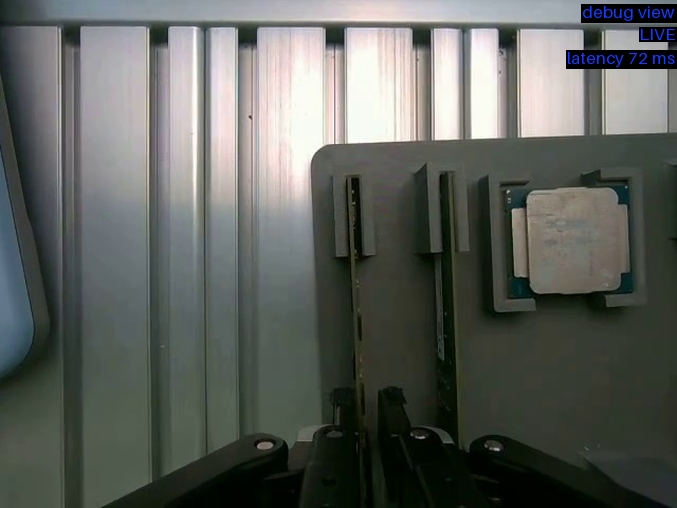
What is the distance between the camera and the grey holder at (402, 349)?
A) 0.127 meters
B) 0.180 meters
B) 0.180 meters
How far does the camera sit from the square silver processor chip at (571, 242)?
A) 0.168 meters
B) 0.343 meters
A) 0.168 meters
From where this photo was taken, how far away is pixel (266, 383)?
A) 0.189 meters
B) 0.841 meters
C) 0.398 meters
A) 0.189 meters
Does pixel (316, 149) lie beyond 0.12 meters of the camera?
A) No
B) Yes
B) Yes
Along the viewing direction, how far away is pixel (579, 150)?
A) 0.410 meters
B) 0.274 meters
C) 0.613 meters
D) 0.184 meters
D) 0.184 meters
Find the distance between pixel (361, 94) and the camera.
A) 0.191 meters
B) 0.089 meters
A) 0.191 meters
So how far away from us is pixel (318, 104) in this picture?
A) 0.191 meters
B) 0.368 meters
A) 0.191 meters
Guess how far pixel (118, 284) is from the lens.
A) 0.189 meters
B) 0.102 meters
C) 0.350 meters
A) 0.189 meters
